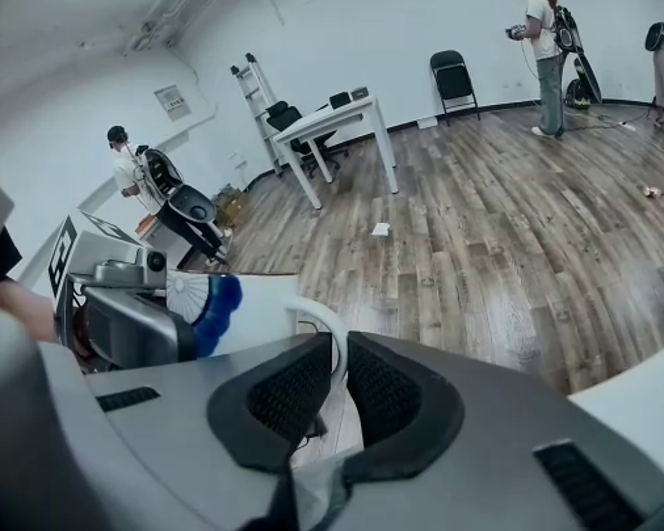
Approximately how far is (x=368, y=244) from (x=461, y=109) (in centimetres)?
251.7

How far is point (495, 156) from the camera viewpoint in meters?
1.250

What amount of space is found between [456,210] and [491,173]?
0.535 metres

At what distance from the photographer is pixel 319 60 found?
1.840 meters

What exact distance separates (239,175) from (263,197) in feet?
3.464

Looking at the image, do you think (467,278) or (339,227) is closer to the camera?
(467,278)

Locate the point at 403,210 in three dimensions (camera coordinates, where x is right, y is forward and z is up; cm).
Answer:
(52.6, 135.6, 39.6)

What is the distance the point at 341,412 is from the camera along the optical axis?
2.447ft

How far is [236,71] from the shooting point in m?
2.035

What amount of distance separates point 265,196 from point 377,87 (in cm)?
225.5

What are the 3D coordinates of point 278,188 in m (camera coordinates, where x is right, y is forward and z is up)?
(-0.807, 2.758, 1.140)

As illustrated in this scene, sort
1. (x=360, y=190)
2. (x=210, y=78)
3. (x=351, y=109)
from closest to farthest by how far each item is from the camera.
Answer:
1. (x=351, y=109)
2. (x=360, y=190)
3. (x=210, y=78)

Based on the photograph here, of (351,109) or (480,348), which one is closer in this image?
(480,348)

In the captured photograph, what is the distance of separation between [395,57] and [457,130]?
1.283m

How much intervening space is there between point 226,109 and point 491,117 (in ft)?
13.581

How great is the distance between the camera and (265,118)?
2.595 m

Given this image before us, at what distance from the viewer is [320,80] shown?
2.048m

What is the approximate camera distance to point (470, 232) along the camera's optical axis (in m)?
1.000

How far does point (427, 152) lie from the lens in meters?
1.705

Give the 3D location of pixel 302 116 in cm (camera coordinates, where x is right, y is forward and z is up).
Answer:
(-47.7, 248.7, 226.1)

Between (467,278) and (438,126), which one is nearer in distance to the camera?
(467,278)

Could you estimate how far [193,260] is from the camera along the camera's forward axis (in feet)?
8.004

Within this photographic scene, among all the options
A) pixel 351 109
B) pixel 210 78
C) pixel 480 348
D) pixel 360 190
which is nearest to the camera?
pixel 480 348
